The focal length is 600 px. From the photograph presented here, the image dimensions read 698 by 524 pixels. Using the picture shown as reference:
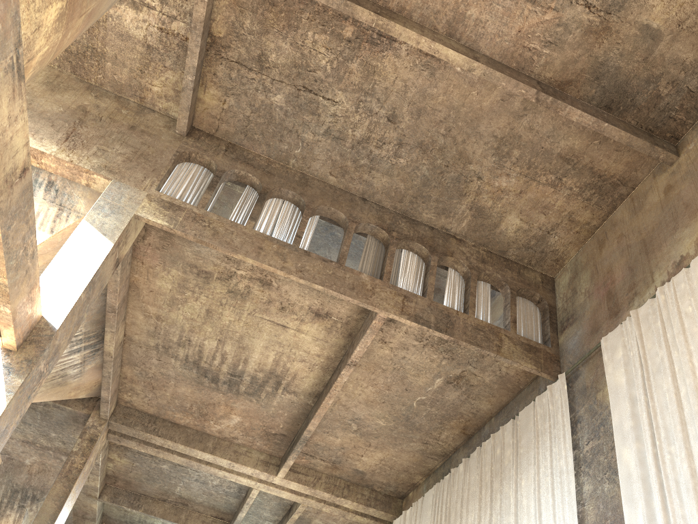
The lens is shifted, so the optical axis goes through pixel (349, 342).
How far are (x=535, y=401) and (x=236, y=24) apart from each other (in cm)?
845

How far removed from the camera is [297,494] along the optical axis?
16563mm

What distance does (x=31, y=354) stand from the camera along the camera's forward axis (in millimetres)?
7751

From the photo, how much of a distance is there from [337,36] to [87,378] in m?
9.54

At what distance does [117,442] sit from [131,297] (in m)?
5.49

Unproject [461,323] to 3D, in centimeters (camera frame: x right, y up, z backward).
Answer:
(206, 37, -1093)

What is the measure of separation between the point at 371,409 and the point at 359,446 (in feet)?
5.70

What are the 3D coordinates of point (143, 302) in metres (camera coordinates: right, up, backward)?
(-4.22, 0.83, -12.29)

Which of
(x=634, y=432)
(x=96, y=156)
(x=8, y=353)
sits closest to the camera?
(x=8, y=353)

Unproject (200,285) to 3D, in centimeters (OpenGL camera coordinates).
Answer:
(-287, 111, -1161)

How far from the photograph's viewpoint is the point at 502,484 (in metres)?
11.4

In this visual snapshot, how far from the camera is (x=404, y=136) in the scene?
35.8 feet

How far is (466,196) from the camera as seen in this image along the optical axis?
11646 mm

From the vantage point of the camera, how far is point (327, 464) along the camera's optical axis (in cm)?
1604

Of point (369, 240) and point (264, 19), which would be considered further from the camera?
point (369, 240)

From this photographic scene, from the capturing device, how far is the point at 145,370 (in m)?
14.2

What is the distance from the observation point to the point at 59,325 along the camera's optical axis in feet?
26.6

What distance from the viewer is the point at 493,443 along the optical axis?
1226cm

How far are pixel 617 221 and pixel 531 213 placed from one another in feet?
5.09

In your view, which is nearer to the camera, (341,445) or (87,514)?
(341,445)

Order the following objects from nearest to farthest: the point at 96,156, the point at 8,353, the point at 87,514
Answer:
the point at 8,353
the point at 96,156
the point at 87,514

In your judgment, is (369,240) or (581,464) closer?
(581,464)

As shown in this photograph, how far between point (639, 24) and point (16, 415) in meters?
10.4
